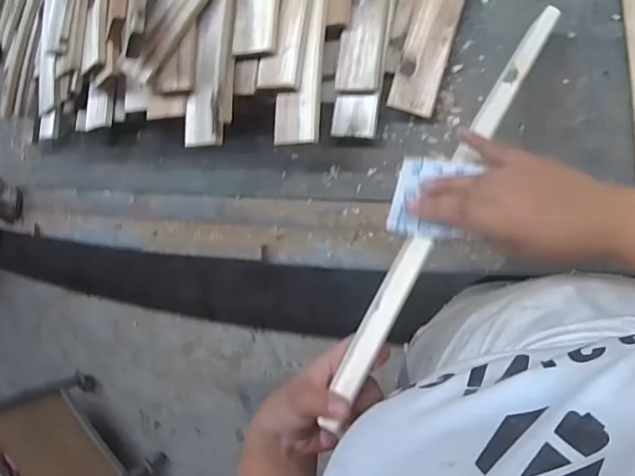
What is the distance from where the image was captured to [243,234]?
0.660 metres

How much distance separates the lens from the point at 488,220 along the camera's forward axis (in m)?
0.348

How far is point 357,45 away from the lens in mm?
534

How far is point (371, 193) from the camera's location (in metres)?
0.582

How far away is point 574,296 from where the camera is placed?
0.377m

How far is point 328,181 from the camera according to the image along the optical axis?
60.6 cm

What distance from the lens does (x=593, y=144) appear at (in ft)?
1.561

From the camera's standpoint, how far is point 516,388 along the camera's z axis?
9.48 inches

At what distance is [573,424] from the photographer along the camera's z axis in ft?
0.655
